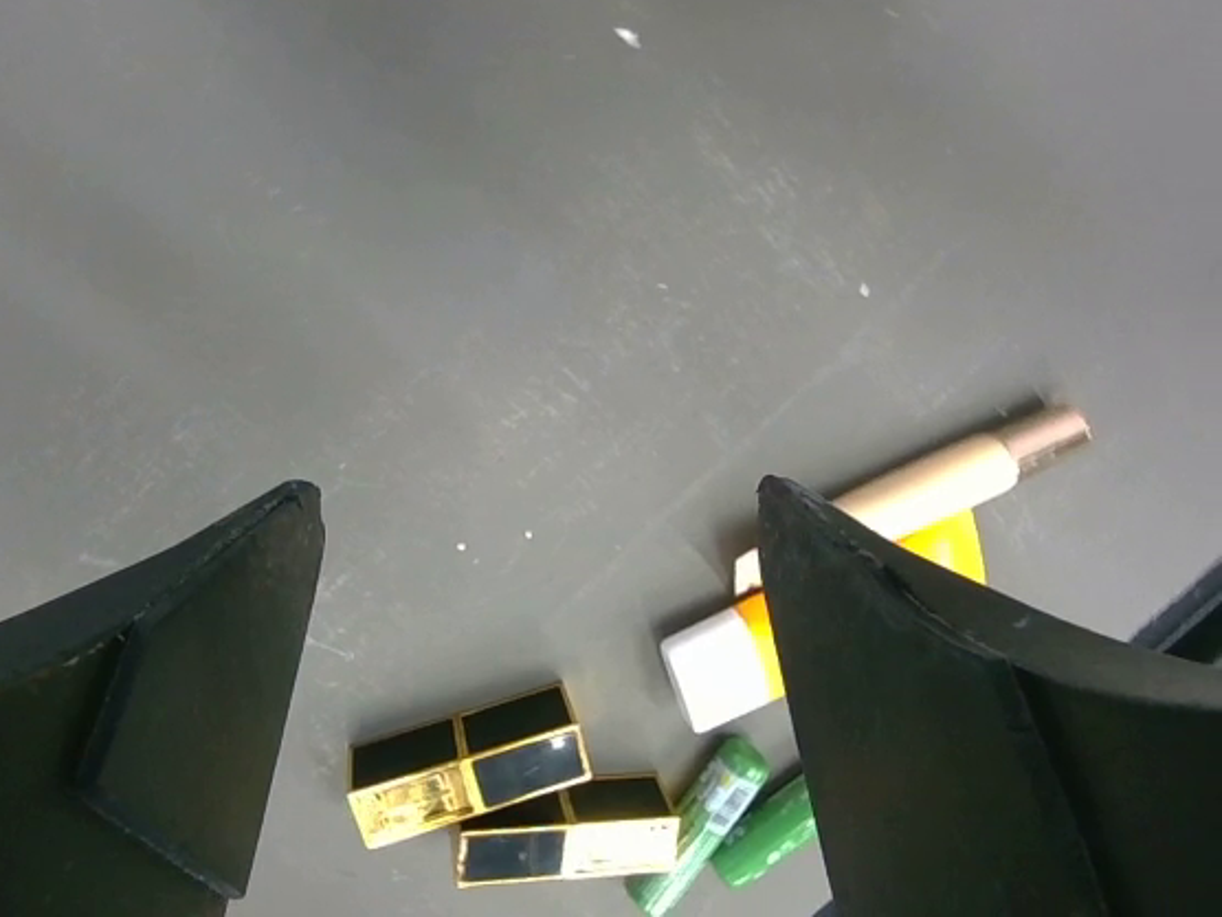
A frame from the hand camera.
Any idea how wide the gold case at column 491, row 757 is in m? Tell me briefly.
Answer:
Roughly 0.030 metres.
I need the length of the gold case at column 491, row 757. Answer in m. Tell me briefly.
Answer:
0.074 metres, roughly.
